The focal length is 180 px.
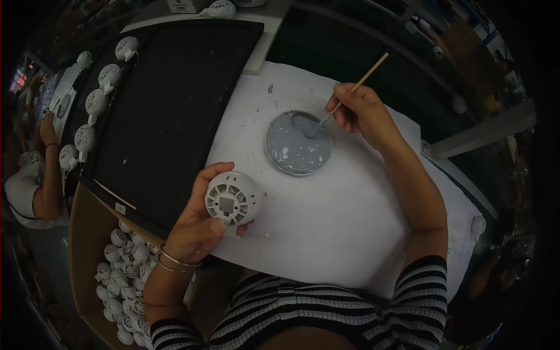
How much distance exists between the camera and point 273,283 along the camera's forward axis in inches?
12.08

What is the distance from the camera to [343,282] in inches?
9.49

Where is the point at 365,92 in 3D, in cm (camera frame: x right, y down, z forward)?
(11.8, -10.4, 18.2)

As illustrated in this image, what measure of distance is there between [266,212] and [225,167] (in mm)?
100

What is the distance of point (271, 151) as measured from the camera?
0.254 m

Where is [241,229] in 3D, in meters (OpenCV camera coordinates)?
(-0.034, 0.065, 0.209)

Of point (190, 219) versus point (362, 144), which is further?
point (362, 144)

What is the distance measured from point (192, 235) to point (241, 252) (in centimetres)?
11.0

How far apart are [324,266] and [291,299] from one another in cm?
7.9

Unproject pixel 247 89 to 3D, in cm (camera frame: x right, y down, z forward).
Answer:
(-3.8, -14.8, 28.1)

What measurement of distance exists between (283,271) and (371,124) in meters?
0.240

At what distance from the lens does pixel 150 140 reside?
247 millimetres

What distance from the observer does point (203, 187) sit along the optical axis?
0.193 metres

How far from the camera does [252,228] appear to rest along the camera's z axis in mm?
259

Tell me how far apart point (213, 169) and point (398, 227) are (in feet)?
1.039

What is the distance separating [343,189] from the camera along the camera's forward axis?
0.265 metres

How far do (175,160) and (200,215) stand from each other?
0.102 meters

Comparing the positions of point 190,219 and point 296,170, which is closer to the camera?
point 190,219

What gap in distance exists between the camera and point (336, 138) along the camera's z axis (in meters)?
0.274

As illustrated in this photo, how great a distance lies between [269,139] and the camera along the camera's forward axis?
0.257 meters
